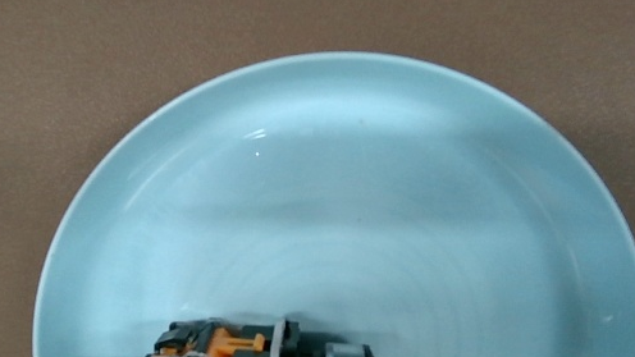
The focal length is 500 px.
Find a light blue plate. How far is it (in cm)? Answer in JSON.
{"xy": [380, 201], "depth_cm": 15.4}
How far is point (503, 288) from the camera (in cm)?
15.6
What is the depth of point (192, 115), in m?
0.14
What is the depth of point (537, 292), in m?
0.15
